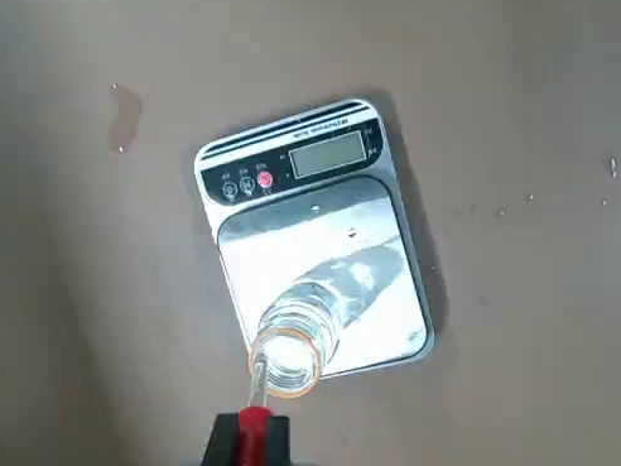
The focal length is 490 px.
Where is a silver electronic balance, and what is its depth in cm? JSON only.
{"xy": [312, 155], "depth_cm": 36.3}
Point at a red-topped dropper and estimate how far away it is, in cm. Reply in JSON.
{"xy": [251, 442], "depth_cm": 13.9}
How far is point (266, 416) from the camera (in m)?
0.15
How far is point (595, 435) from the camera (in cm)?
38.6
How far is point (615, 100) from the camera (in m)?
0.34
